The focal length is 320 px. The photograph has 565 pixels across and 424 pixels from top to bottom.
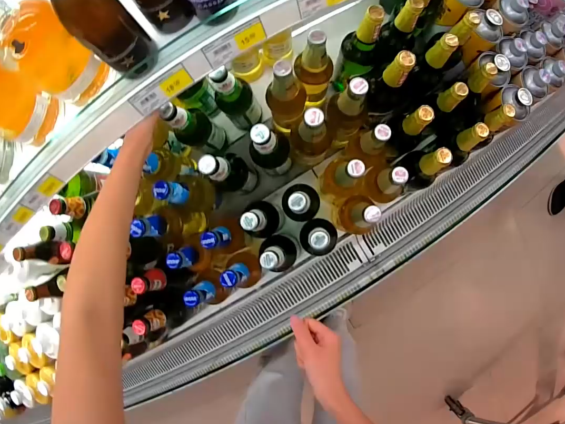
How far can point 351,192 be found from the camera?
58.4 centimetres

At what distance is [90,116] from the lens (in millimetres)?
352

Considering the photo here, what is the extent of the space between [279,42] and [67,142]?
433 mm

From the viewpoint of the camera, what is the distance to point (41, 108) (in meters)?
0.30

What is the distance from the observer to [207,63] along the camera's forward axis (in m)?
0.36

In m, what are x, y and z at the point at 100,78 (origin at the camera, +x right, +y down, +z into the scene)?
(-0.220, -0.155, 0.318)

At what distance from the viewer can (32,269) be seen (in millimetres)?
554

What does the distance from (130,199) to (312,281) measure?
519 millimetres

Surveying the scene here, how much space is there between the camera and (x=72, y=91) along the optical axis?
0.992ft

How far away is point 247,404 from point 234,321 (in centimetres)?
21.8

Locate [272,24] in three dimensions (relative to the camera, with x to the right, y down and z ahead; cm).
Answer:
(-1.5, -23.2, 35.3)

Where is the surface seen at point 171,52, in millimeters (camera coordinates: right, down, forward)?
(-135, -188, 336)

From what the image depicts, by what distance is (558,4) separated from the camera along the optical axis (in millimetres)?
451

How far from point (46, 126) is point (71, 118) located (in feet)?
0.14

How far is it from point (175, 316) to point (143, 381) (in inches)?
14.03

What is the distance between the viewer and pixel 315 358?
1.196 feet

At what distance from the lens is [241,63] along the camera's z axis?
0.60m
